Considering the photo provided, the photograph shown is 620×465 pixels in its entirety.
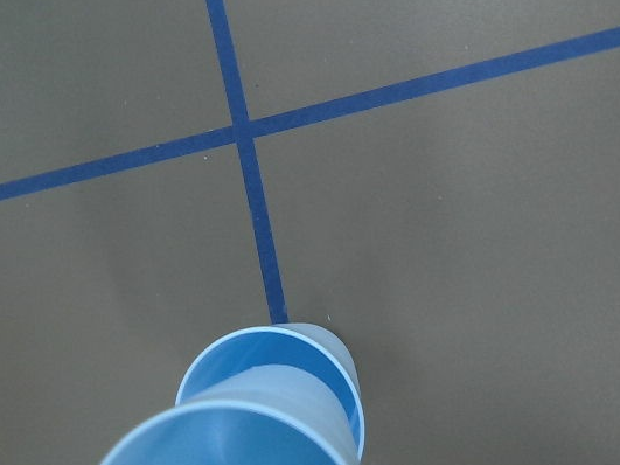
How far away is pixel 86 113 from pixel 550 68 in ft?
0.865

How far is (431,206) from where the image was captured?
0.944ft

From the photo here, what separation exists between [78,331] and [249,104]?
0.547ft

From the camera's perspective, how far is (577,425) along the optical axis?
273mm

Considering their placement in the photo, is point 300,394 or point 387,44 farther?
point 387,44

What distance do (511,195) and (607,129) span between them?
0.058m

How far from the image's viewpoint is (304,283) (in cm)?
29.9

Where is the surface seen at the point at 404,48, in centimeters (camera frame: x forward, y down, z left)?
(29.2, -10.0, -5.2)

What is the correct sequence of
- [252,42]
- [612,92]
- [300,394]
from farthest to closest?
1. [252,42]
2. [612,92]
3. [300,394]

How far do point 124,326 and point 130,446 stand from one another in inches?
5.42

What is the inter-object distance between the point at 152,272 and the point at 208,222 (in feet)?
0.146

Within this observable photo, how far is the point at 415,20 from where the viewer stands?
29.1 cm

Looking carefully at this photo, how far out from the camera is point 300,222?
300 mm

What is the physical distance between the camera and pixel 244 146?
0.307 meters

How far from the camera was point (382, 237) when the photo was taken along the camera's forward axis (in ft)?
0.957

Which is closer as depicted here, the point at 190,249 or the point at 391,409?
the point at 391,409

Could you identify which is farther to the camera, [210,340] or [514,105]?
[210,340]

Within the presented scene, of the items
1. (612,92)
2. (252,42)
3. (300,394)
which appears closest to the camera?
(300,394)

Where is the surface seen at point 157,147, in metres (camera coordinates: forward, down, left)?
(0.316, -0.050, 0.089)

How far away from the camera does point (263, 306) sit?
0.302m

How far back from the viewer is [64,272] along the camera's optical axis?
0.324m

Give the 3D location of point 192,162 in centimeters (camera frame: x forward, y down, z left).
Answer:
(31.2, -4.0, 6.8)

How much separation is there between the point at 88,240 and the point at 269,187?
114 millimetres
